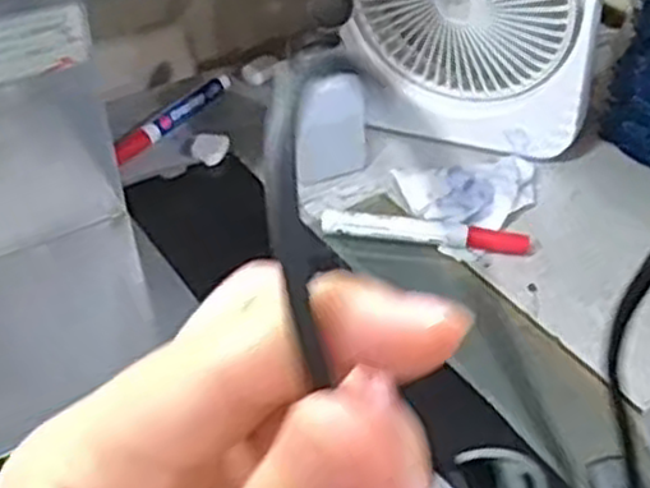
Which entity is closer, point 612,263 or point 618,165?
point 612,263

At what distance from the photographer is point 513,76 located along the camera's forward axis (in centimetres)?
67.9

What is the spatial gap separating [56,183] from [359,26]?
0.25 meters

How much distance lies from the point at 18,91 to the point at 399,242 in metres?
0.27

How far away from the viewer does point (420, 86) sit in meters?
0.71

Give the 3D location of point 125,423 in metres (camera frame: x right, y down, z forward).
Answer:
(-0.033, 0.030, 0.157)

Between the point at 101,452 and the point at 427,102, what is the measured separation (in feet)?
1.90

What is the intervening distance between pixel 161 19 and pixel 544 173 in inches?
15.04

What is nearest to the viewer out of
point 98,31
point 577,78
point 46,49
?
point 46,49

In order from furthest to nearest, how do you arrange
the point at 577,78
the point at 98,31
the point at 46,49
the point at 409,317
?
1. the point at 98,31
2. the point at 577,78
3. the point at 46,49
4. the point at 409,317

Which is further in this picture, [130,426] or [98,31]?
[98,31]

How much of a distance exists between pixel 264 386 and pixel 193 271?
47.4cm

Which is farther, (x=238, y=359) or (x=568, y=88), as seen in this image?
(x=568, y=88)

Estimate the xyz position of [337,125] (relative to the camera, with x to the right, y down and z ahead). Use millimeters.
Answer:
(10, -89, 694)

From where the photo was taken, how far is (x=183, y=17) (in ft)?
2.82

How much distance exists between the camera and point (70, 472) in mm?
161

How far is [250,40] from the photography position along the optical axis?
902 millimetres

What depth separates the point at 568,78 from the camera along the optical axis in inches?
25.99

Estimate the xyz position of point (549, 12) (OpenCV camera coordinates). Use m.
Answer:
(0.157, -0.162, 0.631)

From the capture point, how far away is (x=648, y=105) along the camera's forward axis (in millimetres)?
666

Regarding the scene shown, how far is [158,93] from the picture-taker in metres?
0.81

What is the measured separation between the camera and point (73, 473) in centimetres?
16.1

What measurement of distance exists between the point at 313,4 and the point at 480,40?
124mm
